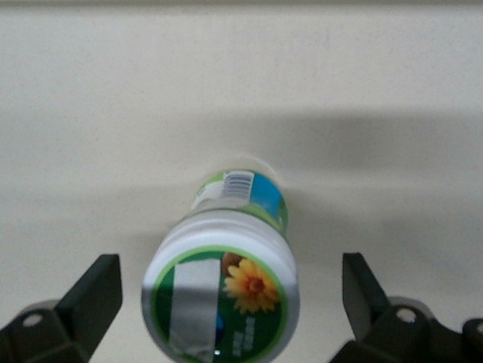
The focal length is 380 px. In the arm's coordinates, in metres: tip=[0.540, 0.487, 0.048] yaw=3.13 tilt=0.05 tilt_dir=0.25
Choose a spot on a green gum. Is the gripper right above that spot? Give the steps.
Green gum: pixel (224, 295)
Where the gripper would land: (233, 257)
Offset right in the image ≈ 0.000 m
Offset up in the image ≈ 0.001 m
Image right, in the arm's axes = (cos(yaw), sin(yaw)) = (cos(3.13), sin(3.13)) = (-1.000, 0.012)
Image up, in the arm's axes = (-sin(yaw), cos(yaw)) = (-0.012, -1.000)
Move = offset right × image right + offset up × image up = 0.000 × (-1.000, 0.012) + 0.001 × (-0.012, -1.000) = (0.000, -0.001) m
Goal = tip + move = (0.540, 0.487) + (0.000, -0.001) = (0.540, 0.486) m
Length of the move = √(0.000² + (-0.001)²) = 0.001 m
Lined up (within 0.02 m)? 0.001 < 0.02, so yes
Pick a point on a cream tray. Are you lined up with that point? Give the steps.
Cream tray: pixel (85, 87)
Where the gripper would land: (233, 257)
Offset right in the image ≈ -0.083 m
Offset up in the image ≈ 0.068 m
Image right, in the arm's axes = (cos(yaw), sin(yaw)) = (cos(3.13), sin(3.13)) = (-1.000, 0.012)
Image up, in the arm's axes = (-sin(yaw), cos(yaw)) = (-0.012, -1.000)
Move = offset right × image right + offset up × image up = -0.083 × (-1.000, 0.012) + 0.068 × (-0.012, -1.000) = (0.082, -0.069) m
Goal = tip + move = (0.540, 0.487) + (0.082, -0.069) = (0.622, 0.418) m
Length of the move = √(0.082² + (-0.069)²) = 0.107 m
Lined up (within 0.02 m)? 0.107 ≥ 0.02, so no
